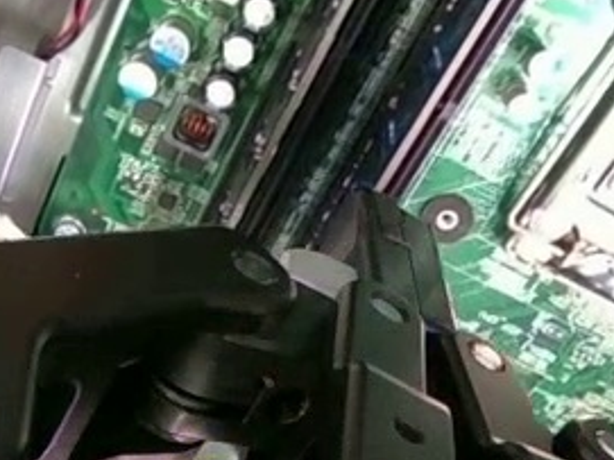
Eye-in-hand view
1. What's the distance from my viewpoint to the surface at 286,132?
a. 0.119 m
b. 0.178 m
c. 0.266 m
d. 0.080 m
b. 0.178 m
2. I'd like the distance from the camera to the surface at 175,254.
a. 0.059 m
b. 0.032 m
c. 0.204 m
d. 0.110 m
d. 0.110 m
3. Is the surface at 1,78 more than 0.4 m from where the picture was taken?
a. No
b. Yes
a. No
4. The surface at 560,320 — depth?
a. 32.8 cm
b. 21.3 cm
b. 21.3 cm
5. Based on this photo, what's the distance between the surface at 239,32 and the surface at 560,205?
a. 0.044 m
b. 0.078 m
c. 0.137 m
b. 0.078 m
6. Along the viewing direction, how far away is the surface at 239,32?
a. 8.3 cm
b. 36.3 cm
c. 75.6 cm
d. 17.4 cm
d. 17.4 cm
